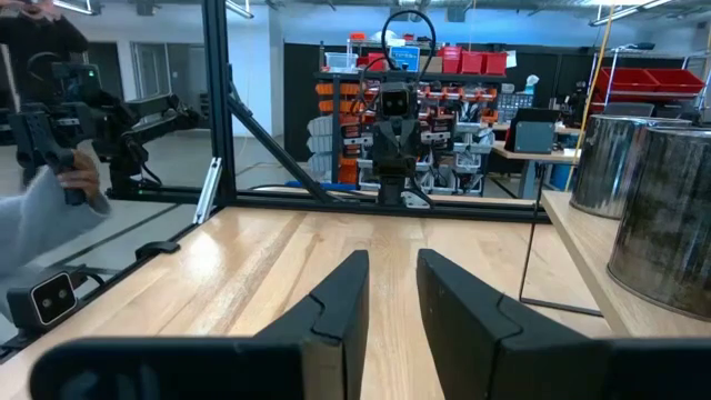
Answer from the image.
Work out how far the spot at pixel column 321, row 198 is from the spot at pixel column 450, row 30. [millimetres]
4023 mm
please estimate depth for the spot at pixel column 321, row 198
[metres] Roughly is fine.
0.76 m
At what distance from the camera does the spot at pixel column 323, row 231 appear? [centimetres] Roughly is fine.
65 cm
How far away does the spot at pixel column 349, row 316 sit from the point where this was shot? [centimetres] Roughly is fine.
6 cm
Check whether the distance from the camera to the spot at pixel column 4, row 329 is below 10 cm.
Nope
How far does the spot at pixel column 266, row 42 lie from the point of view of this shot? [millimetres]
4004 mm
